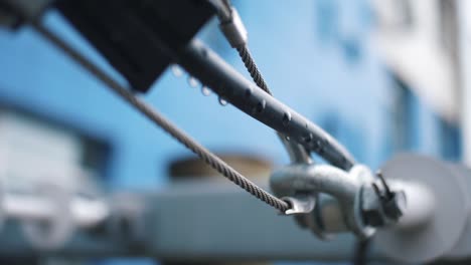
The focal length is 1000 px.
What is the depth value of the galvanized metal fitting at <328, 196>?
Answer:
53.5 centimetres
